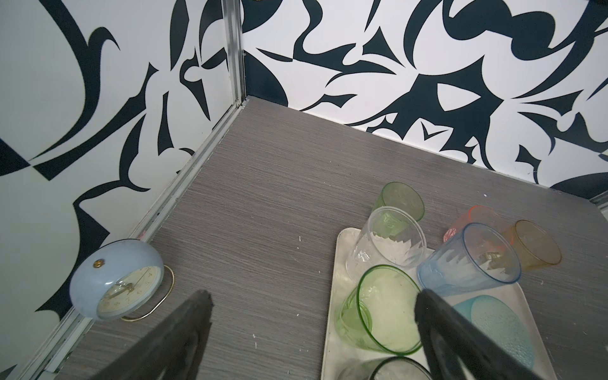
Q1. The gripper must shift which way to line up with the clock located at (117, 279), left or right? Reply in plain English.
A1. From the hand's current position, the clock located at (117, 279) is to the left.

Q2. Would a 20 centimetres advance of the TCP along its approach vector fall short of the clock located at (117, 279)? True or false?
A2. false

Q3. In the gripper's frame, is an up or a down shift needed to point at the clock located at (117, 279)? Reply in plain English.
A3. In the gripper's own frame, pointing straight at the clock located at (117, 279) requires the gripper to move down.

